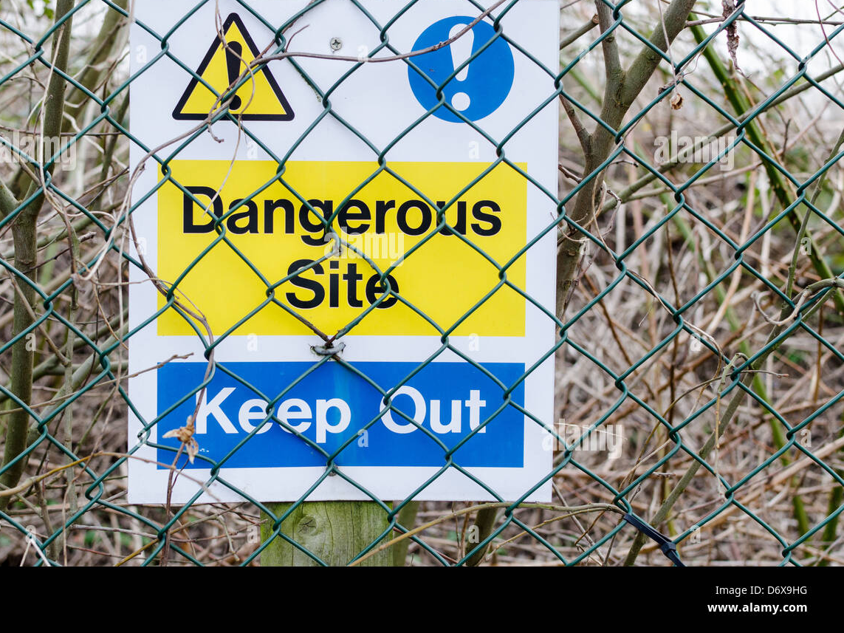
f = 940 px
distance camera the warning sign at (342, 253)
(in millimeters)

559 mm

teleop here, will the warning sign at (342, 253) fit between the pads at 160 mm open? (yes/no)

No

